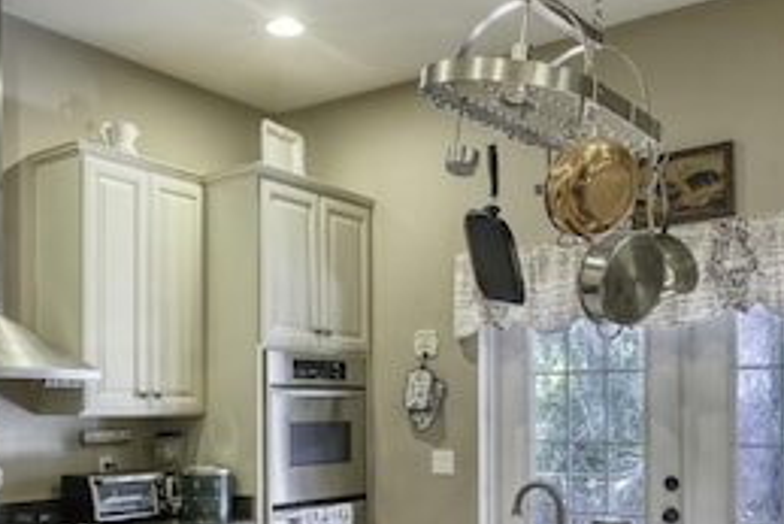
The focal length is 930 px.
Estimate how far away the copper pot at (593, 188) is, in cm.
228.3
